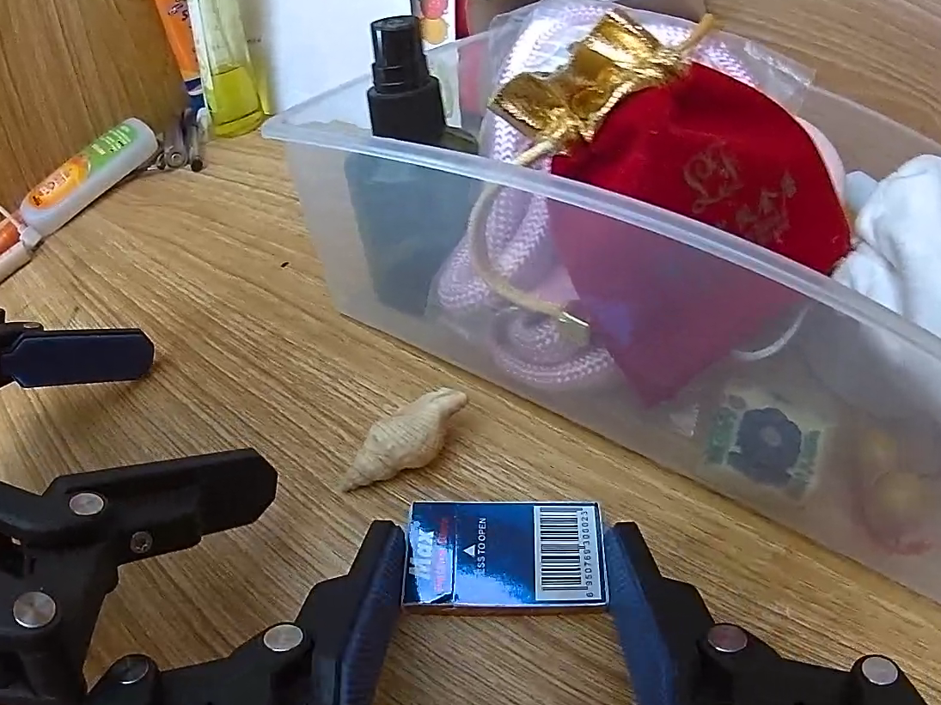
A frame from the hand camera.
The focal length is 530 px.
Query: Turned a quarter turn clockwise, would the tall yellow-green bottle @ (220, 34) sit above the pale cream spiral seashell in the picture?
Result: yes
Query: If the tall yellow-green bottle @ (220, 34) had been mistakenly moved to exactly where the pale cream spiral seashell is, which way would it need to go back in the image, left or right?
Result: left
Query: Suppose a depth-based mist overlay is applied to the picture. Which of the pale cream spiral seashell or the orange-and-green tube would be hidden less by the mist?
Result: the pale cream spiral seashell
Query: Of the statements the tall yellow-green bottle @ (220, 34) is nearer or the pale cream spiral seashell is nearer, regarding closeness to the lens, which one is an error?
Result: the tall yellow-green bottle is nearer
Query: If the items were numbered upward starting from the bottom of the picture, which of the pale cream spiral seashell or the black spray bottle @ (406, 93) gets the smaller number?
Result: the pale cream spiral seashell
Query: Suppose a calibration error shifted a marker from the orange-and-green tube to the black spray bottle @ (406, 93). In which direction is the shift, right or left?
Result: right
